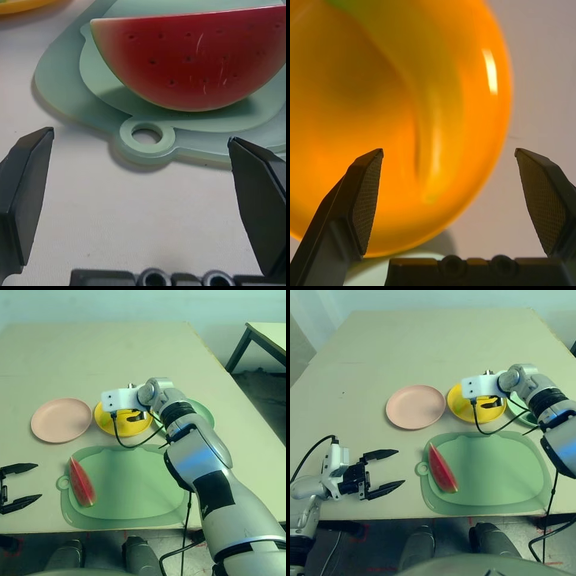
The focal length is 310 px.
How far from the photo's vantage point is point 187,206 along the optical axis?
17.1 cm

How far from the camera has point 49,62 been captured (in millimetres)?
246

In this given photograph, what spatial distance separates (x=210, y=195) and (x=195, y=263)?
4.0cm

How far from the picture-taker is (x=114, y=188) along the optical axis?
6.88 inches

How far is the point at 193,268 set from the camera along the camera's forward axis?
14.9 cm

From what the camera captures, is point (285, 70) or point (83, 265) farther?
point (285, 70)

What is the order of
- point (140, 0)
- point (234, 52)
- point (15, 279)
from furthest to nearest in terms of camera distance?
point (140, 0), point (234, 52), point (15, 279)

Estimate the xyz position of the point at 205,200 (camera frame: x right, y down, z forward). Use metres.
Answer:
(0.033, 0.031, 0.174)

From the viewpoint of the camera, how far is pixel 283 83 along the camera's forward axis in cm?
24.0

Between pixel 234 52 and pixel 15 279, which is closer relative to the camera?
pixel 15 279

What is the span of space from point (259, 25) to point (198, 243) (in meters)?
0.13

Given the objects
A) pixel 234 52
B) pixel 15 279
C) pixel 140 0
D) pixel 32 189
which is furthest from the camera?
pixel 140 0

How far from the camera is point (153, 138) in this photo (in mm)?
199

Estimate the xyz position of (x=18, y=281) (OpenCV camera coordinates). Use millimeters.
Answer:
(-56, 62, 138)

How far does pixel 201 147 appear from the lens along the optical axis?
0.625 feet

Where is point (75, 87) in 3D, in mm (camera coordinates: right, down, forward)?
(-50, -41, 226)

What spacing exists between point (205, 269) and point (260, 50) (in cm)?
12.8

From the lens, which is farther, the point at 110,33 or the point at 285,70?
the point at 285,70

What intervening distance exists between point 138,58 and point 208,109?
5.7cm

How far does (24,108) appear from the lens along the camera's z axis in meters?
0.21

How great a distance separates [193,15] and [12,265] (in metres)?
0.15

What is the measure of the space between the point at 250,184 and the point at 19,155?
0.08m

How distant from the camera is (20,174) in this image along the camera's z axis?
0.291 feet
